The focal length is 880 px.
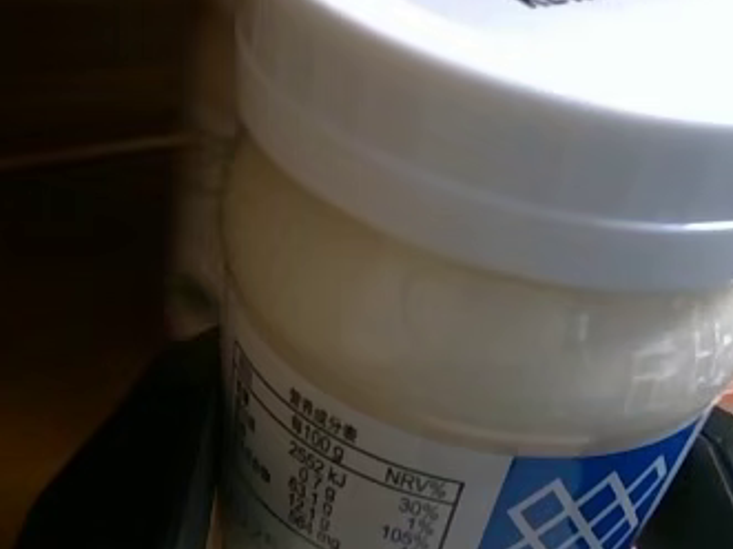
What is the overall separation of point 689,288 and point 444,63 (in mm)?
24

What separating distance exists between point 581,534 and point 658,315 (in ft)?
0.077

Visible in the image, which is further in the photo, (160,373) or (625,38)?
(160,373)

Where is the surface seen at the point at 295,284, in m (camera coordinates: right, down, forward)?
(-0.005, 0.001, 0.068)

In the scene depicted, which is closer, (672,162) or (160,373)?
(672,162)

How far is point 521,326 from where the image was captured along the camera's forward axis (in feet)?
0.203

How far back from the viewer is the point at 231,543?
0.300ft

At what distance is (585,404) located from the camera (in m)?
0.065

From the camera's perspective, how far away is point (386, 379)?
0.066 meters

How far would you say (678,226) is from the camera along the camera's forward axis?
5.8 cm

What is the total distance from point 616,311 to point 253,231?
0.029 metres

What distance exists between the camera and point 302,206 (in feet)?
0.215

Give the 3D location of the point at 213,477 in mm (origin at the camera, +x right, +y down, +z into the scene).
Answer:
(-15, 21, 88)

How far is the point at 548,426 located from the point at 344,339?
0.017 m

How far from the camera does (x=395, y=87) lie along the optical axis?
5.6cm

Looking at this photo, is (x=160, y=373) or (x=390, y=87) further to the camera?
(x=160, y=373)

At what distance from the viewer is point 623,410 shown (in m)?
0.067

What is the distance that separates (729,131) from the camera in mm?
55

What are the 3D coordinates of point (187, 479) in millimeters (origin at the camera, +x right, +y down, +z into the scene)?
(-16, 18, 76)

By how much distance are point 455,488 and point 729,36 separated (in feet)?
0.136
